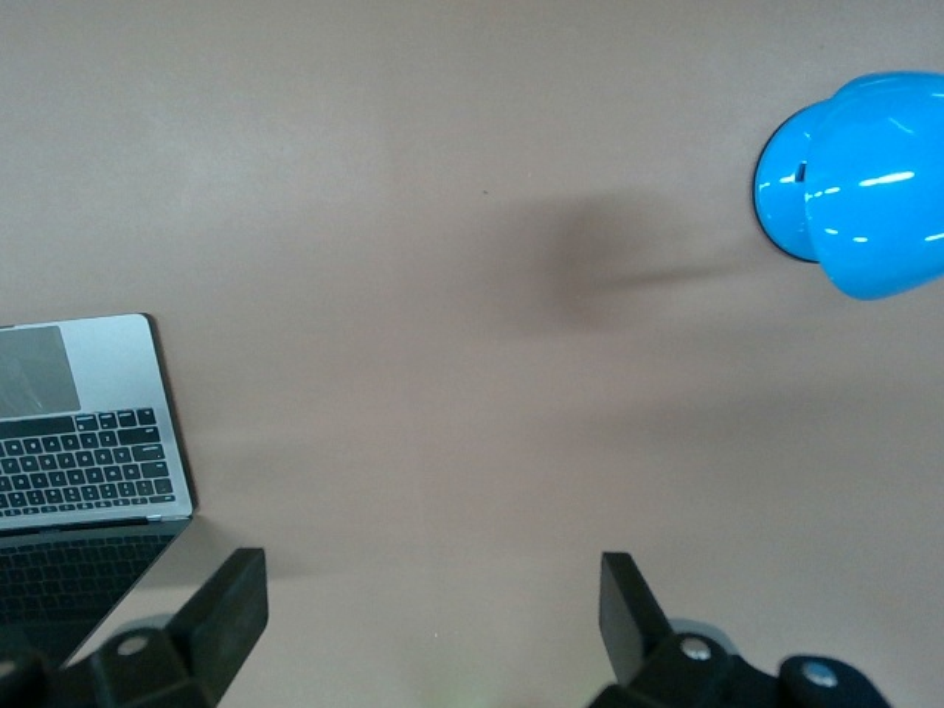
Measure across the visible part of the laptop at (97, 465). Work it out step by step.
Real size ≈ 27.0 cm
Edge pixels: (97, 317), (97, 624)
Size in the image = 624 − 317 = 307 px
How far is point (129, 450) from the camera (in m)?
0.563
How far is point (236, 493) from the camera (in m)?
0.582
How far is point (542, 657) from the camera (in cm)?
62.5
